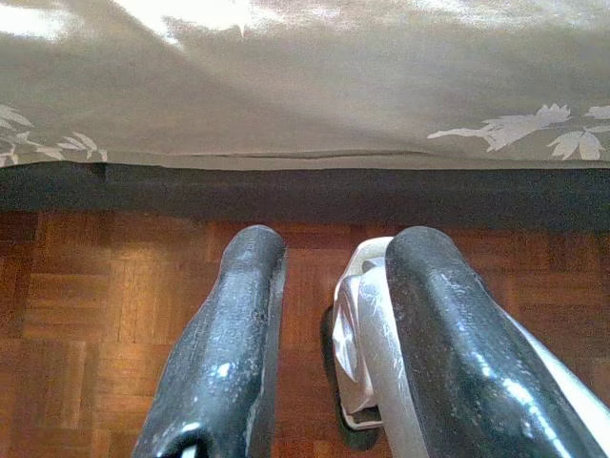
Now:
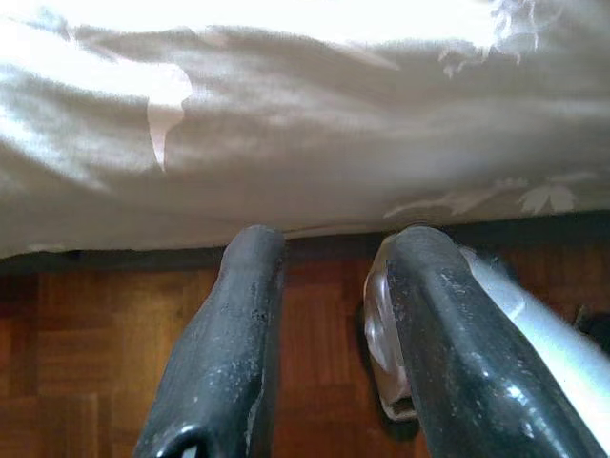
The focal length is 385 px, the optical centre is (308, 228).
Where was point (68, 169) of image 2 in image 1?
[147, 20]
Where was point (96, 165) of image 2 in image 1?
[177, 20]
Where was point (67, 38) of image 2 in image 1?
out of view
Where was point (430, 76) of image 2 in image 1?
out of view
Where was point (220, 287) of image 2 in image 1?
on the gripper
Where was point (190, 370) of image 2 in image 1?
on the gripper
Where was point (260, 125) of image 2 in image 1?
out of view
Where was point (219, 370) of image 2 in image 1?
on the gripper
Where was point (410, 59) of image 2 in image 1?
out of view
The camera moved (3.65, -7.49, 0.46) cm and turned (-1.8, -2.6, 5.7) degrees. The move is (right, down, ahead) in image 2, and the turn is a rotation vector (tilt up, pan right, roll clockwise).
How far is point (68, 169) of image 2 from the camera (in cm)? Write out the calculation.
Match in image 1: (147, 20)
Lens distortion: small
Without the rotation = (147, 20) rotated by (1.8, 2.6, -5.7) degrees = (144, 25)
Shift in y = 25 - 169 = -144 px
Pixels from centre = 25 - 228 = -203 px
Depth = (focal length · move down - pixels from centre · move ahead) / shift = (385 · (-7.49) - (-203) · 0.46) / (-144) = (-2883.65 - (-93.38)) / (-144) = -2790.27 / (-144) = 19.4 cm
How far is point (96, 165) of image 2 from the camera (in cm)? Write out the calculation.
Match in image 1: (177, 20)
Lens distortion: small
Without the rotation = (177, 20) rotated by (1.8, 2.6, -5.7) degrees = (174, 21)
Shift in y = 21 - 165 = -144 px
Pixels from centre = 21 - 228 = -207 px
Depth = (focal length · move down - pixels from centre · move ahead) / shift = (385 · (-7.49) - (-207) · 0.46) / (-144) = (-2883.65 - (-95.22)) / (-144) = -2788.43 / (-144) = 19.4 cm
